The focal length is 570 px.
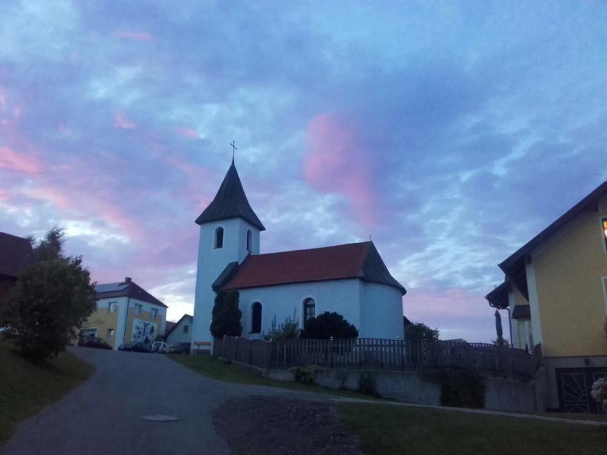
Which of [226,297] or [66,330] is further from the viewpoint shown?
[226,297]

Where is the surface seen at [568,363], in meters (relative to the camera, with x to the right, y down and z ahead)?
(10.30, 5.28, 22.16)

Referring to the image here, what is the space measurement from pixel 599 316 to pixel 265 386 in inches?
519

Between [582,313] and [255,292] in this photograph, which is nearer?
[582,313]

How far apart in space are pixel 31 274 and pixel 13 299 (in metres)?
1.02

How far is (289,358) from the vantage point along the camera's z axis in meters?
26.6

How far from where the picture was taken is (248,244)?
47406mm

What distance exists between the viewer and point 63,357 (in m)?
25.2

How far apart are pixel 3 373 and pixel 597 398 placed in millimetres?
14945

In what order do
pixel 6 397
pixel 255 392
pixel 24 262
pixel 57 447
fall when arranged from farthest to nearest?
pixel 24 262
pixel 255 392
pixel 6 397
pixel 57 447

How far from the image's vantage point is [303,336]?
31672mm

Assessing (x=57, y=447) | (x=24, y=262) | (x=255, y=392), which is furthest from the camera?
(x=24, y=262)

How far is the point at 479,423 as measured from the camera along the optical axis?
11.3m

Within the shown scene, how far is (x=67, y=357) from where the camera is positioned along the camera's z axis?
26141 mm

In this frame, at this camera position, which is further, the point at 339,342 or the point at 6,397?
the point at 339,342

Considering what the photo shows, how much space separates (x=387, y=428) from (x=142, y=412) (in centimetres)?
664

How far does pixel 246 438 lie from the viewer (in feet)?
38.5

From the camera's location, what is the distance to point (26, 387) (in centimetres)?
1581

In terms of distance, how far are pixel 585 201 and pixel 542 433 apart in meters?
14.4

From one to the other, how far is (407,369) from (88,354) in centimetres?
1858

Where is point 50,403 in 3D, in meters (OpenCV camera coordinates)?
(-6.54, 4.55, 14.71)

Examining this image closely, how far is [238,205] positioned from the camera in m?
47.2

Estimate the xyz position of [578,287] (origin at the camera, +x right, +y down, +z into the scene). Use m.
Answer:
(10.86, 2.39, 22.52)
